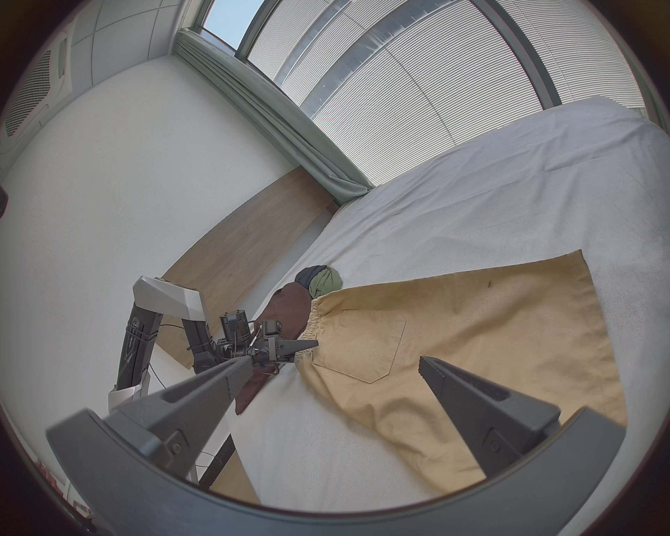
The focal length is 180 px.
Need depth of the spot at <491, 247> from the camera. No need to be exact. 248mm
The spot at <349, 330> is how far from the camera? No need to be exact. 317mm
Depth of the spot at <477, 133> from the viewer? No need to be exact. 717mm
